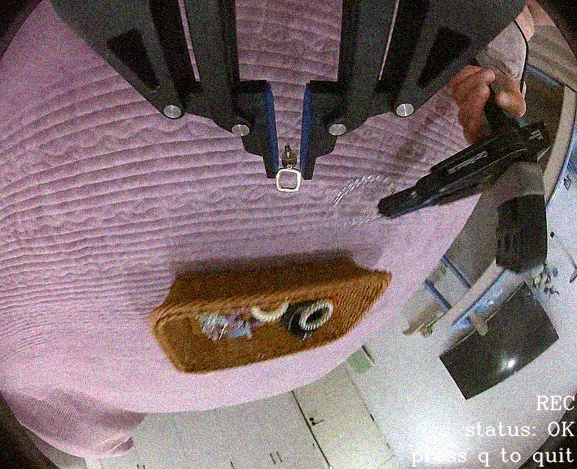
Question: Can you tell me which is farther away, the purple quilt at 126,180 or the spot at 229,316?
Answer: spot at 229,316

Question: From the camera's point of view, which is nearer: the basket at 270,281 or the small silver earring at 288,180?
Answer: small silver earring

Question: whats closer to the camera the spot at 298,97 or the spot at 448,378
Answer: spot at 298,97

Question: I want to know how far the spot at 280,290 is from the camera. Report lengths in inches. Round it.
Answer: 8

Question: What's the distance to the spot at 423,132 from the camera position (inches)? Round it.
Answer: 8

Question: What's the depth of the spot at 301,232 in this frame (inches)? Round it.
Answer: 9

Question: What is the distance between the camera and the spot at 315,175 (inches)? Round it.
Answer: 8

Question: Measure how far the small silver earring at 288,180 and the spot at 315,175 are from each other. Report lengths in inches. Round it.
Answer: 3

